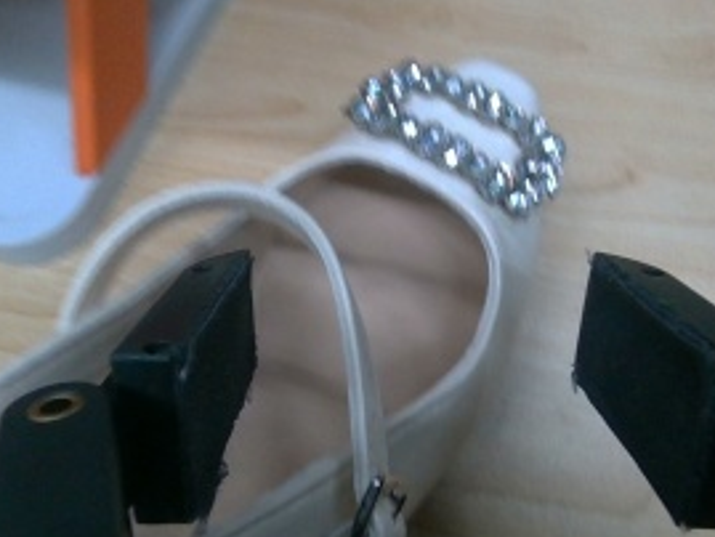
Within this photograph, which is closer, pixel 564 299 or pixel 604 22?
pixel 564 299

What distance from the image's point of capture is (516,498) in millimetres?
150

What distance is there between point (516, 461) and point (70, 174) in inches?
6.39

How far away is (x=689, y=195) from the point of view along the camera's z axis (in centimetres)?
19.4

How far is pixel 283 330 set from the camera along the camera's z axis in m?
0.17

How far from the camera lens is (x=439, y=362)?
0.16 m

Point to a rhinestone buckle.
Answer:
[463,128]

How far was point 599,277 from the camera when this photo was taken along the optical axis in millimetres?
94

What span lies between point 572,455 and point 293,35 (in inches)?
7.23

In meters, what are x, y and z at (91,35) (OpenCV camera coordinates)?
(-0.076, -0.067, 0.166)

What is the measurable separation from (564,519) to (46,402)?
0.426 ft

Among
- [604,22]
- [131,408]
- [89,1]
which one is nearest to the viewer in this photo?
[131,408]

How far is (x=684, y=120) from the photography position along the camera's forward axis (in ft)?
0.68

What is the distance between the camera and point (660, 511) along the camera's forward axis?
5.84 inches

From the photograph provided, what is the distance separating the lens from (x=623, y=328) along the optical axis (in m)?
0.09

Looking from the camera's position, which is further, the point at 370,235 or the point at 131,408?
the point at 370,235

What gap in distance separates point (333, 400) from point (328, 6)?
0.17 metres

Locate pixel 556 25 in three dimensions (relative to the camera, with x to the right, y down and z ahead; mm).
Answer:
(81, -98, 232)
